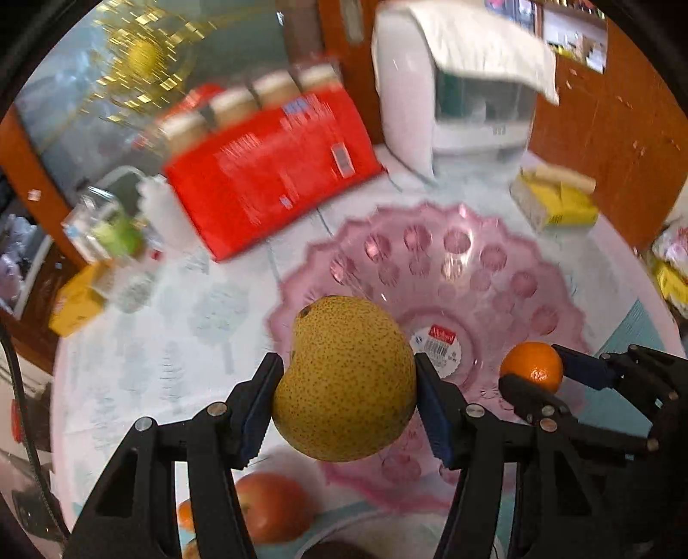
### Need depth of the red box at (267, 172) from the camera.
29 centimetres

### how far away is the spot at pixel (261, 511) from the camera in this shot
13 centimetres

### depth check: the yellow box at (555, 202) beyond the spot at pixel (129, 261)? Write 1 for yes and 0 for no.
0

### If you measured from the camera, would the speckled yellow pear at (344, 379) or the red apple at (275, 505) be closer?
The speckled yellow pear

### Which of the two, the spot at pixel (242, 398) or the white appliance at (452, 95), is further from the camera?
The white appliance at (452, 95)

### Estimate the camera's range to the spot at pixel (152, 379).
25 centimetres

